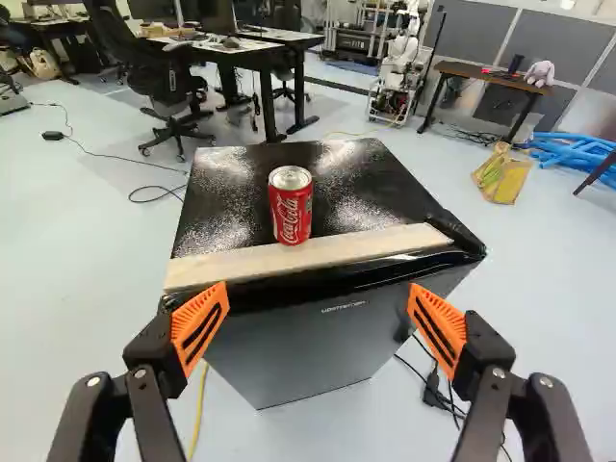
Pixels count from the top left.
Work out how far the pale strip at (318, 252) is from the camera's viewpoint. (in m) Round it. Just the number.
0.34

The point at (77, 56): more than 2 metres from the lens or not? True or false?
true

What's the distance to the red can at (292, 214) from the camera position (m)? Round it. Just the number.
0.30

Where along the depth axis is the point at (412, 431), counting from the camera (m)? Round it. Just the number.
0.84

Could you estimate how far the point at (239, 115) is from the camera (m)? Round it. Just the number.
2.79

